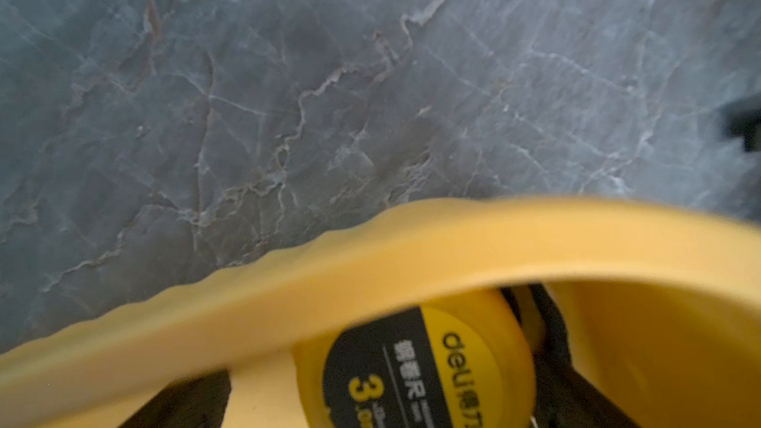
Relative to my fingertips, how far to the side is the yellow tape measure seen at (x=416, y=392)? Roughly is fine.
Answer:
10 mm to the right.
